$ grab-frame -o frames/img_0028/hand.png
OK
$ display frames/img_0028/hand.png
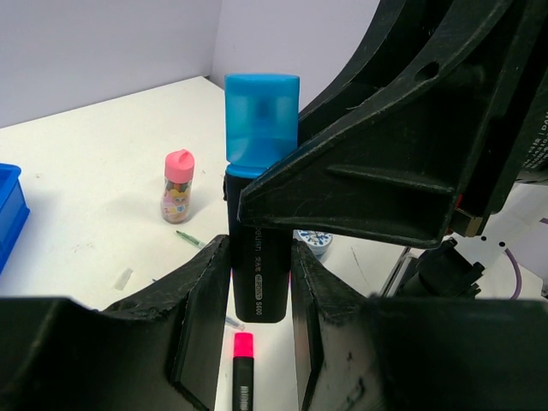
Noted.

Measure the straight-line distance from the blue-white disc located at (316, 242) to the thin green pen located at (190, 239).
7.9 inches or so.

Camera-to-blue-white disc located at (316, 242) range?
Estimated at 20.6 inches.

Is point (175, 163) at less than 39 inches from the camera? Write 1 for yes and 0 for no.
1

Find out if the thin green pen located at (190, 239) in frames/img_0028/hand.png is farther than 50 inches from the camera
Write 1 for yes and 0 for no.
0

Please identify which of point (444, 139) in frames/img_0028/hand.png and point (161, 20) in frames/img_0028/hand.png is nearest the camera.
Point (444, 139) in frames/img_0028/hand.png is closer to the camera.

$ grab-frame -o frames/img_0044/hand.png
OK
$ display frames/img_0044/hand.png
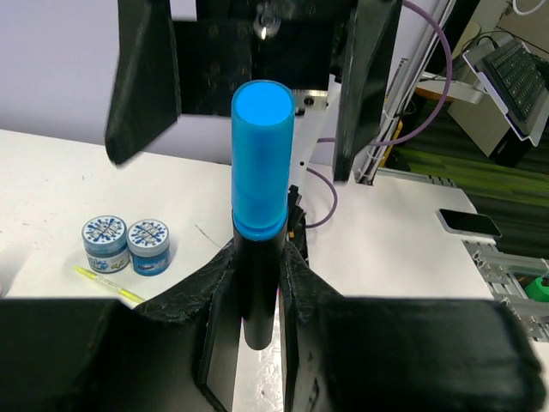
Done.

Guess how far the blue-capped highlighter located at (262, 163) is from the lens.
Roughly 3.2 inches from the viewpoint.

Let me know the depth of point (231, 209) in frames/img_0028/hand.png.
Roughly 5.2 inches from the viewpoint.

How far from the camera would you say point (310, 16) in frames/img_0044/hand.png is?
Roughly 6.6 inches.

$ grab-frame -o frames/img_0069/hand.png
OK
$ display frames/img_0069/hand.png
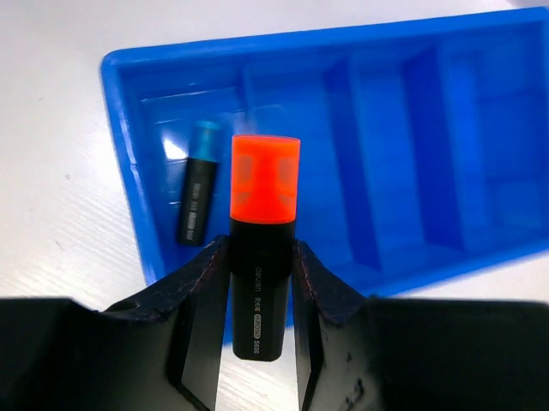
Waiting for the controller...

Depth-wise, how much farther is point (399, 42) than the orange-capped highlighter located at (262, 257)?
Around 4.8 inches, I think.

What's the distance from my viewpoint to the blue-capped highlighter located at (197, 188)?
10.8 inches.

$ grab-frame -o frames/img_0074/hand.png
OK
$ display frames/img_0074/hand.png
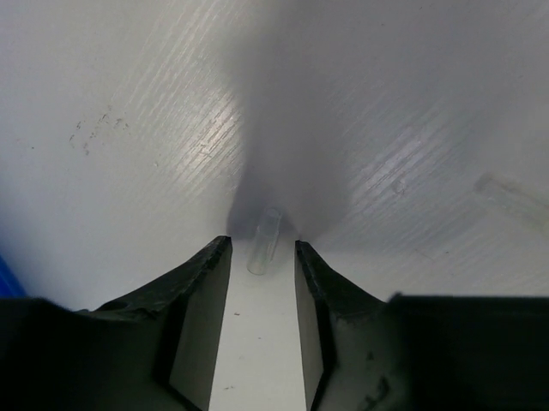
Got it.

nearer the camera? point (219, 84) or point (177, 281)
Going with point (177, 281).

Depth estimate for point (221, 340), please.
Depth: 7.9 inches.

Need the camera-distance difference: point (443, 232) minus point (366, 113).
0.9 inches behind.

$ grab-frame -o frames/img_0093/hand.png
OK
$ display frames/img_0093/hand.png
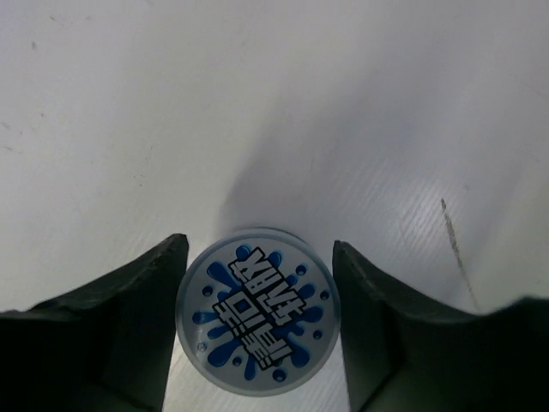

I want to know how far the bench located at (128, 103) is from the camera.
Around 7.8 inches.

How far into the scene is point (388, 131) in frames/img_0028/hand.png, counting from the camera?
4.7 inches, roughly.

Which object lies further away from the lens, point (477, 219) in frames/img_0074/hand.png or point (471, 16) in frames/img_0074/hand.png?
Point (477, 219) in frames/img_0074/hand.png is the farther one.

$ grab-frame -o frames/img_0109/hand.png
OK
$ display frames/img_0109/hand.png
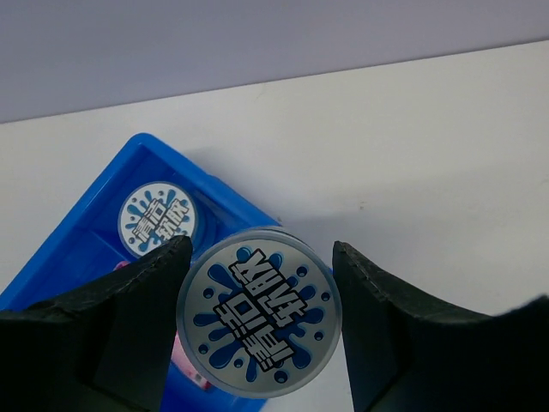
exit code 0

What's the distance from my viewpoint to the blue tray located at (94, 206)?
That's 10.2 inches.

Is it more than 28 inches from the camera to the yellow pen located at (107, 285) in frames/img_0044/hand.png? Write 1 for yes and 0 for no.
0

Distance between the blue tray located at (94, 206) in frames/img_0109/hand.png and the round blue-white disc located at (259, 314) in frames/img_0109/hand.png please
The distance is about 7.9 inches.

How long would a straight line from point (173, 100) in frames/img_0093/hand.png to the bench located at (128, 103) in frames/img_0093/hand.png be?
1.1 inches

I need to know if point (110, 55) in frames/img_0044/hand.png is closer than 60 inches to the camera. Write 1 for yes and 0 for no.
1

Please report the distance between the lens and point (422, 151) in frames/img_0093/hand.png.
About 7.7 inches.

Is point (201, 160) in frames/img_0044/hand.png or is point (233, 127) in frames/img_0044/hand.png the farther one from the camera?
Probably point (201, 160) in frames/img_0044/hand.png.

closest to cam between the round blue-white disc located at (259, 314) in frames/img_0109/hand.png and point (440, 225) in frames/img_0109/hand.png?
The round blue-white disc located at (259, 314) in frames/img_0109/hand.png sits closer.

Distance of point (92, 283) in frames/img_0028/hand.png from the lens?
That's 17.7 inches.

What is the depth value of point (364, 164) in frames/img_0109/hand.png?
About 13.2 inches from the camera.

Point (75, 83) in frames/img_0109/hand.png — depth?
The depth is 12.1 inches.

